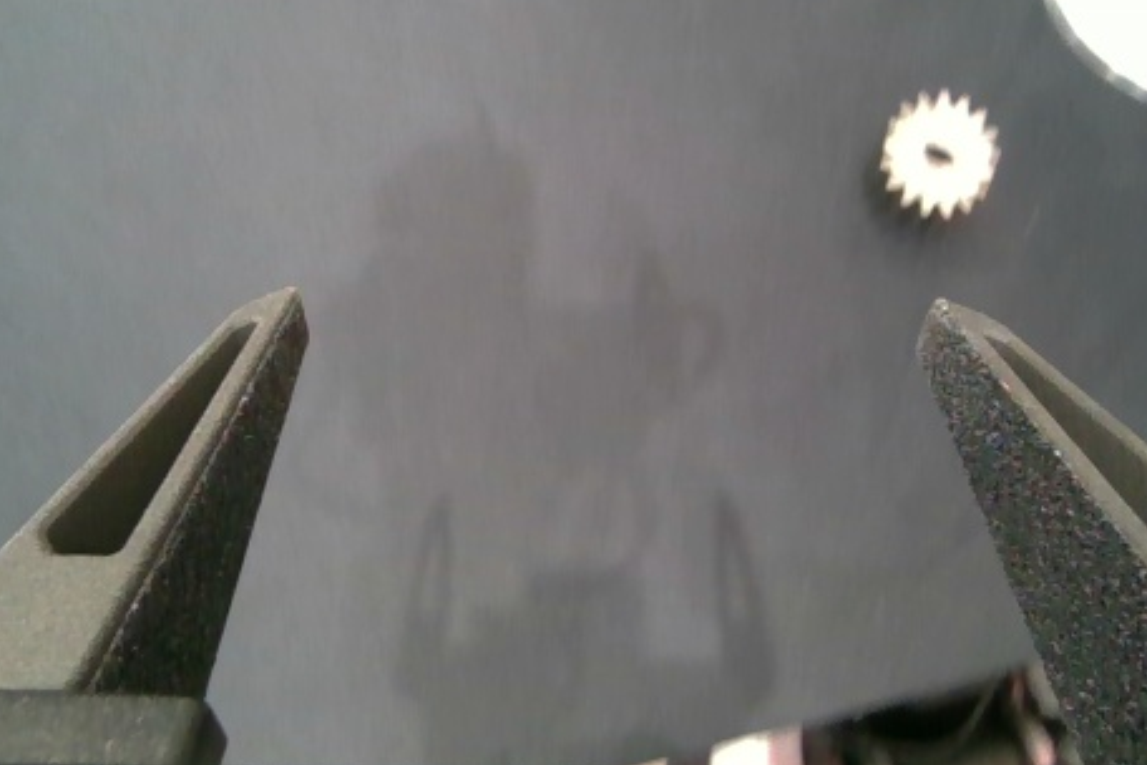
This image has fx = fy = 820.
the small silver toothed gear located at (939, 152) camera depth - 30.8 cm.
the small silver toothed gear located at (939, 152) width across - 4.1 cm.
